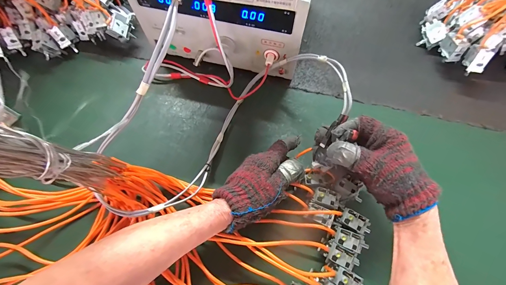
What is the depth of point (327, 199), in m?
0.35
